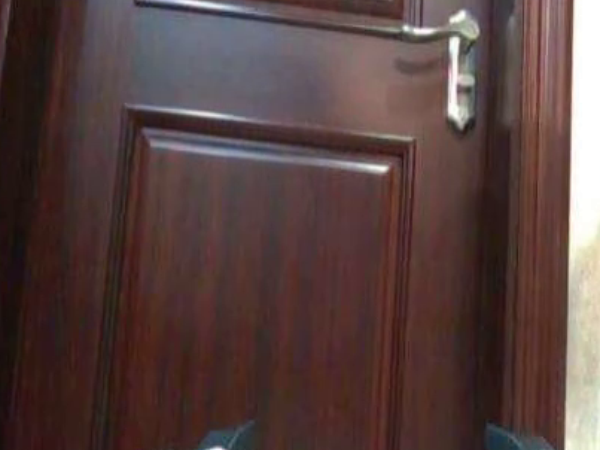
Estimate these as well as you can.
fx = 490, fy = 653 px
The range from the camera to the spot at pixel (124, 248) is 74.4cm.
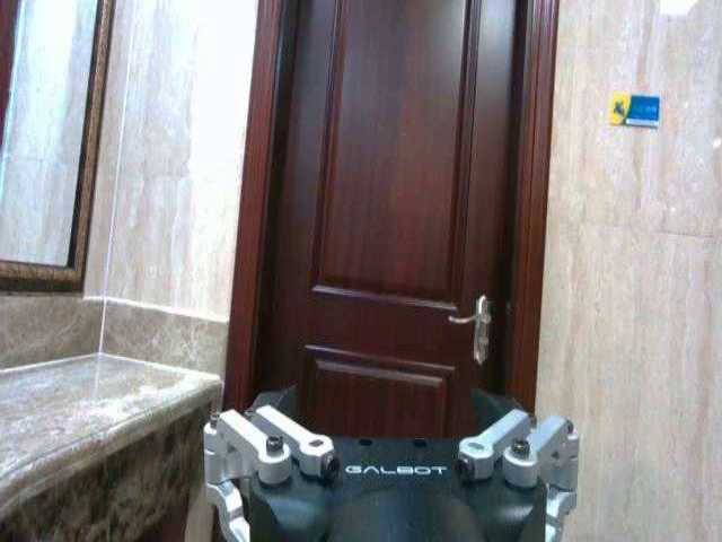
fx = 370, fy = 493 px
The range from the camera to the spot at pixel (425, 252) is 109.5cm.
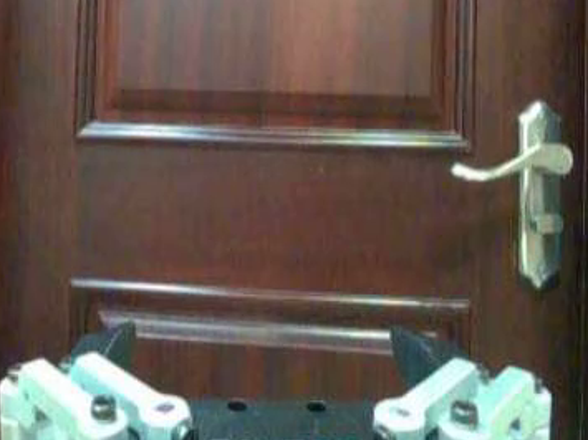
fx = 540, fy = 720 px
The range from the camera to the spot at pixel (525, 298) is 61.2cm.
